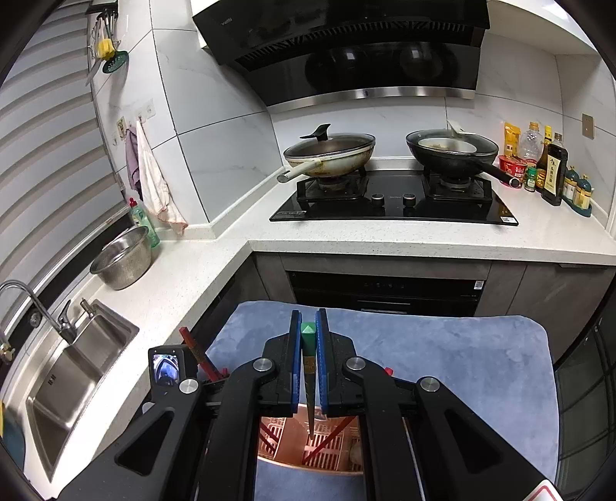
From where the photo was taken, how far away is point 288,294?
799mm

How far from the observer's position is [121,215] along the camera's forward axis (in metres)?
0.790

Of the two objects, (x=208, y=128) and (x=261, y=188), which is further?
(x=261, y=188)

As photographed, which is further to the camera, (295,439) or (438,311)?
(438,311)

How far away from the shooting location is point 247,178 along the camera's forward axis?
0.883 m

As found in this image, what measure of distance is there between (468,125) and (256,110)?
0.917 m

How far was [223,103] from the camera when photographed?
69.2 cm

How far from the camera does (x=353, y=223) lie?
636mm

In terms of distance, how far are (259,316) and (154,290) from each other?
0.341 metres

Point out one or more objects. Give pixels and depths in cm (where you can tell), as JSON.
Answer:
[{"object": "green chopstick", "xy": [307, 339], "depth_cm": 10.3}, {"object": "white L-shaped counter", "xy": [385, 247], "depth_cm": 54.9}, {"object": "pink slotted utensil basket", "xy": [287, 432], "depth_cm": 21.5}, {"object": "cloth", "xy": [443, 347], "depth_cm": 34.8}, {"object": "sink", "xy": [69, 374]}, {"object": "steel colander", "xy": [123, 262], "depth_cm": 57.6}]

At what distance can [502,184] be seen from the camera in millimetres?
677

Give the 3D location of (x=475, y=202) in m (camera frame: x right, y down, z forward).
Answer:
(0.509, -0.172, 0.589)

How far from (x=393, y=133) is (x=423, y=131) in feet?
0.678

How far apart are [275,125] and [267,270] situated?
2.388ft

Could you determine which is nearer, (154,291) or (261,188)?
(154,291)

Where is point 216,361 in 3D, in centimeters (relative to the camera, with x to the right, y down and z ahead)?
(-18.9, 20.7, 42.5)

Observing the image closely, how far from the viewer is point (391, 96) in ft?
2.541

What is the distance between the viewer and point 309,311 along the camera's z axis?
0.495 metres
